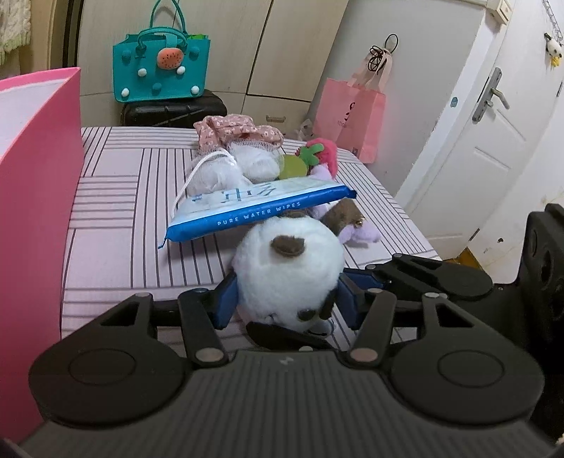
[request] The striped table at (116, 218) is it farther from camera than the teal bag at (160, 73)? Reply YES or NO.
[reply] NO
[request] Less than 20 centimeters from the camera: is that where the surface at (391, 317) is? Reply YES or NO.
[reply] YES
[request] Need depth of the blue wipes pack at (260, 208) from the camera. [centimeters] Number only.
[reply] 15.5
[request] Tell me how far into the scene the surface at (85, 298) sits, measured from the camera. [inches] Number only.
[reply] 5.4
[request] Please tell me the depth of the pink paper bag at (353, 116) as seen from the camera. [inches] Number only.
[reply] 34.6
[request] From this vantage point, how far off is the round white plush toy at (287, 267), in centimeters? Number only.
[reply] 13.0
